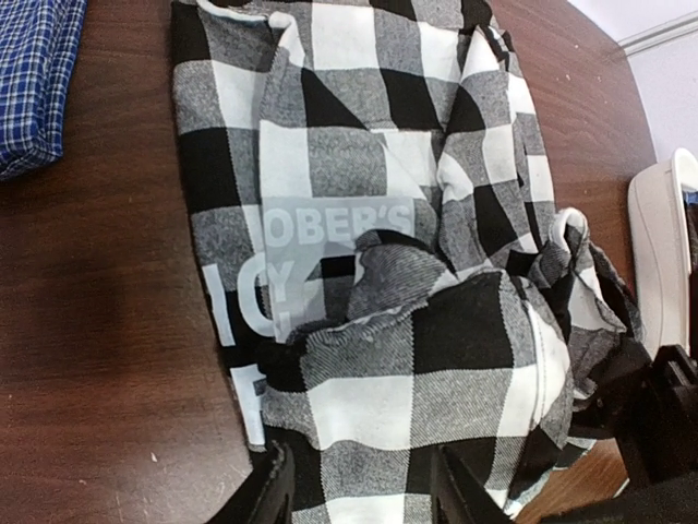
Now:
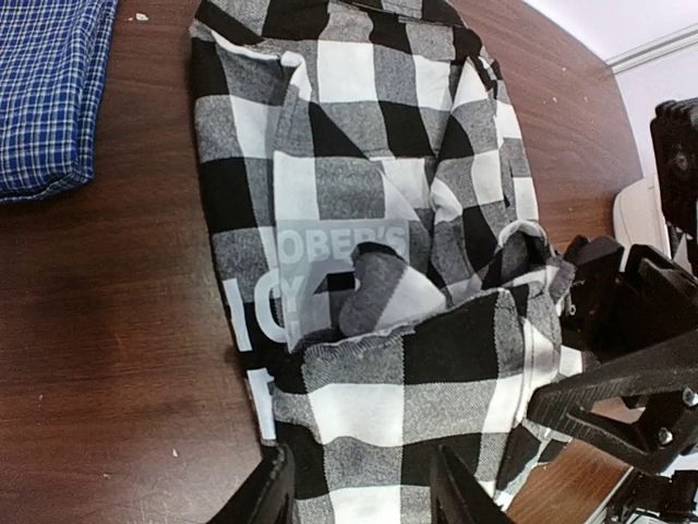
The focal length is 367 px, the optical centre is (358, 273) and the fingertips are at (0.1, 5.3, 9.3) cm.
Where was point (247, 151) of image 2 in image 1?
[230, 121]
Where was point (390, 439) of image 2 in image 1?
[397, 441]
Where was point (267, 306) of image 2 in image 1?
[253, 295]
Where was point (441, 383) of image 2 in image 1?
[453, 370]
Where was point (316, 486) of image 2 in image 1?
[311, 495]
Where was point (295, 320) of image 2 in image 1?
[284, 311]
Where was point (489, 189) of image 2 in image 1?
[501, 167]
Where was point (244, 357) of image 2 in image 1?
[227, 353]
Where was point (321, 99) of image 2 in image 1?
[315, 66]
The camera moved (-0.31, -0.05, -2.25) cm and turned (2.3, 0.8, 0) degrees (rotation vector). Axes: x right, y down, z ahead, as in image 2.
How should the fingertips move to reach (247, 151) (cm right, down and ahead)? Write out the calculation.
Same point in image 1: (230, 121)
Lens distortion: too large to triangulate
Estimated depth ≈ 16.9 cm
Right of the camera ≈ -5.5 cm
Down from the camera ≈ -6.0 cm
From the fingertips = (right, down, depth) - fingertips = (-5.5, -6.0, 16.9) - (0.1, 5.3, 9.3) = (-5.6, -11.3, 7.6) cm
Is that point where the fingertips would close? no
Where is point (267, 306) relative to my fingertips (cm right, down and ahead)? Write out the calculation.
Same point in image 1: (253, 295)
Lens distortion: small
With the camera's turn undone = (253, 295) rotated by (-2.3, -0.8, 0) degrees = (247, 310)
Disparity in x = 247 - 267 = -20 px
Pixels from centre = 247 - 358 = -111 px
Depth = (focal length · move right - pixels from centre · move ahead) / disparity = (367 · (-0.31) - (-111) · (-2.25)) / (-20) = (-113.77 - 249.75) / (-20) = -363.52 / (-20) = 18.2 cm
Right of the camera = (x - centre x) · depth / focal length = (267 - 358) · 18.2 / 367 = -4.5 cm
Down from the camera = (y - centre y) · depth / focal length = (306 - 273) · 18.2 / 367 = 1.6 cm
From the fingertips = (right, down, depth) - fingertips = (-4.5, 1.6, 18.2) - (0.1, 5.3, 9.3) = (-4.6, -3.7, 8.9) cm
Is that point where the fingertips would close? no
